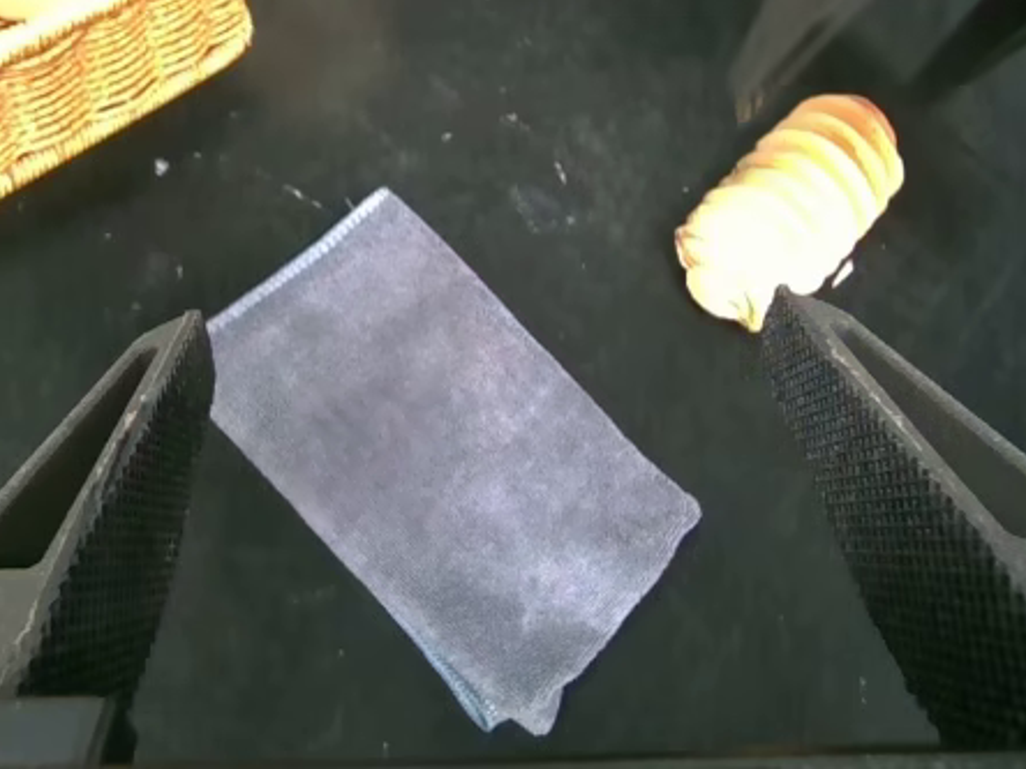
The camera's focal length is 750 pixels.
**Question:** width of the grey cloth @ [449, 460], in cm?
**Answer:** Edge to edge, the grey cloth @ [449, 460] spans 11.2 cm.

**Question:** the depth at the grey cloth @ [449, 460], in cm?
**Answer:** The depth of the grey cloth @ [449, 460] is 26.9 cm.

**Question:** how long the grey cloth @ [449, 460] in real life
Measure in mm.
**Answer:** A ruler laid along the grey cloth @ [449, 460] would read about 178 mm.

